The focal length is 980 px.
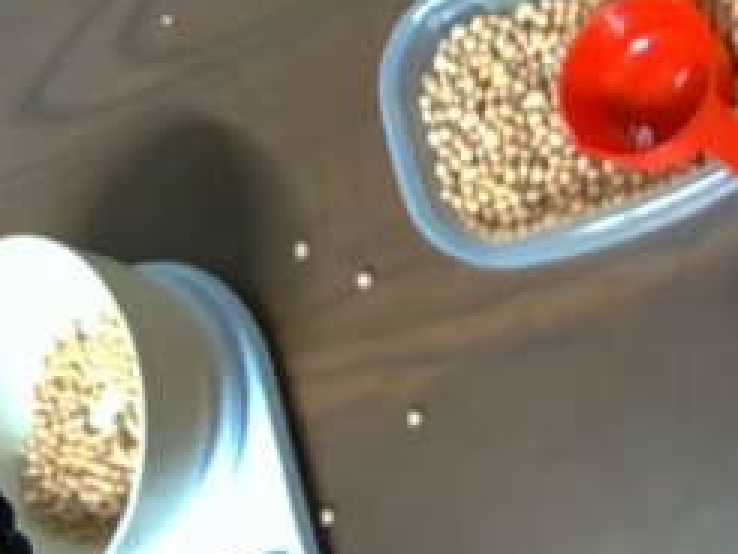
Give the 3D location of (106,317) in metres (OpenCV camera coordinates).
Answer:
(-0.133, 0.019, 0.523)

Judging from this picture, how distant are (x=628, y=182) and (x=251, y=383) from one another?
0.728 feet

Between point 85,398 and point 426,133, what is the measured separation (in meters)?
0.244

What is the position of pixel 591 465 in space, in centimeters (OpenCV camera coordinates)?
(9.6, 8.0, 42.0)

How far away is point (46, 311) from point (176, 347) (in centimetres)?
10.9

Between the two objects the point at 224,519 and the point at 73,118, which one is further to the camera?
the point at 73,118

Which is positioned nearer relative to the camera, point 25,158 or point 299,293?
point 299,293

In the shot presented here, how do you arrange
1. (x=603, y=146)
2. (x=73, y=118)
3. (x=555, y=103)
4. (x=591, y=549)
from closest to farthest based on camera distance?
(x=603, y=146) → (x=555, y=103) → (x=591, y=549) → (x=73, y=118)

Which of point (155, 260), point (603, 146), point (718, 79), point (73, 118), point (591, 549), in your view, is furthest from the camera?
point (73, 118)

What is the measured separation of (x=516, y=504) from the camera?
440 mm

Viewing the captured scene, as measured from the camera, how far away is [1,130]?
0.652 metres

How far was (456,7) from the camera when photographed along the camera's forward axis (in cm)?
38.6

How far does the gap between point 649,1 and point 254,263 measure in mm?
263

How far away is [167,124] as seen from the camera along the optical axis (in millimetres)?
568

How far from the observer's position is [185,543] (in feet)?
1.698

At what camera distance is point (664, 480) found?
0.402 metres

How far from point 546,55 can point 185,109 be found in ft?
0.818

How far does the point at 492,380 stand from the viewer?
447mm

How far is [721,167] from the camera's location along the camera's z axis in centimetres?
32.7

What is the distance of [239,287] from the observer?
53.3 centimetres

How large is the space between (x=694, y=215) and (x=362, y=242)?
0.167 m

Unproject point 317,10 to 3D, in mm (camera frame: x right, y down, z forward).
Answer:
(-27, -141, 510)

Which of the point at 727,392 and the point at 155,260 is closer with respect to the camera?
the point at 727,392
